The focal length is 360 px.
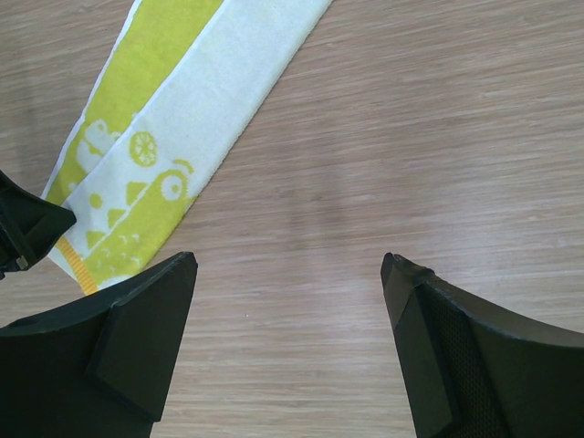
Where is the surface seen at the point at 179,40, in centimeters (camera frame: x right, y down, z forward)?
(-10.1, -15.8, 31.5)

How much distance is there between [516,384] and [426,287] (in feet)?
0.14

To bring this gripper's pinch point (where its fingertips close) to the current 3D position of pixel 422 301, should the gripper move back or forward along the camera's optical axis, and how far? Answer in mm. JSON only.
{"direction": "back", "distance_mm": 44}

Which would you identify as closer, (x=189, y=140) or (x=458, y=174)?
(x=458, y=174)

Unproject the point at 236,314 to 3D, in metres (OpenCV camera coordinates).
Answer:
(-0.052, 0.087, 0.325)

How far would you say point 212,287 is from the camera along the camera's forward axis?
1.079 ft

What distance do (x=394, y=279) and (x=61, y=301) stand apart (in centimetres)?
36.7

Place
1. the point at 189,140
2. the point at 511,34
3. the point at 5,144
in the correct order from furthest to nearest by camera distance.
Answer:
the point at 5,144 > the point at 189,140 > the point at 511,34

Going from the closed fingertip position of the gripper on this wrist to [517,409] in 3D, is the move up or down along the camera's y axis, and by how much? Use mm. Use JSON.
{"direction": "down", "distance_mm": 17}

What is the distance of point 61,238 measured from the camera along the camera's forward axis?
0.36 m

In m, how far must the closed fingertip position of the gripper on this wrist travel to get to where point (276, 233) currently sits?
0.16

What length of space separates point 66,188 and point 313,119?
255mm

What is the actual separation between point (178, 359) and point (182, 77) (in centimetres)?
26.3

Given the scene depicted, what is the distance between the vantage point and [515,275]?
27.4cm

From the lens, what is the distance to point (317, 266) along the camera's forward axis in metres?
0.31

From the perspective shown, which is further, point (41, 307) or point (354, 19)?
point (41, 307)

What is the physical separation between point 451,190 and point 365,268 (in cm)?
9.2

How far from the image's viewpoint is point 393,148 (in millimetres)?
287

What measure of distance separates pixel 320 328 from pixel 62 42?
1.214 ft

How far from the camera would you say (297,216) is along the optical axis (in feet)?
1.01

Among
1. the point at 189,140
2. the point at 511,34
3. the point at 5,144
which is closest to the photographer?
the point at 511,34

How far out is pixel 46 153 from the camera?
360 millimetres

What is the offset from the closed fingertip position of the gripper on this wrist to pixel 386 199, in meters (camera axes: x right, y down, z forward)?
(0.079, -0.034, 0.142)

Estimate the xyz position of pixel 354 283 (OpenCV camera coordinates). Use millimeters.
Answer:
(51, 54, 301)

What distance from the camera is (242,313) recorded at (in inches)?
12.77

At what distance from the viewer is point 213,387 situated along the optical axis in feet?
1.10

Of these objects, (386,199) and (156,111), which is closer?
(386,199)
